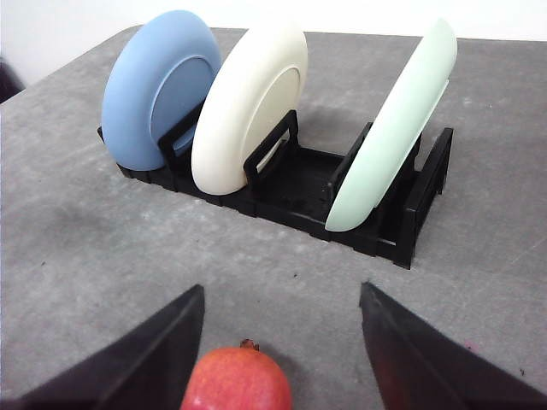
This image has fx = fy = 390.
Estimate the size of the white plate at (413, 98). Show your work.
True size ~ 17.1 cm
Edge pixels: (337, 231), (452, 31)
Size in the image = sqrt((452 - 337)**2 + (231 - 31)**2) = 231 px
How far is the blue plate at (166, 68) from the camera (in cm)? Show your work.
True size ~ 18.3 cm
Edge pixels: (113, 156), (198, 17)
Size in the image = sqrt((198 - 113)**2 + (156 - 17)**2) = 163 px
Distance = focal length * true size / size in the image = 390 * 18.3 / 163 = 43.8 cm
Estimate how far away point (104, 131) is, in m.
0.421
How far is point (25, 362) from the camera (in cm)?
36.0
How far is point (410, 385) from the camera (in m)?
0.086
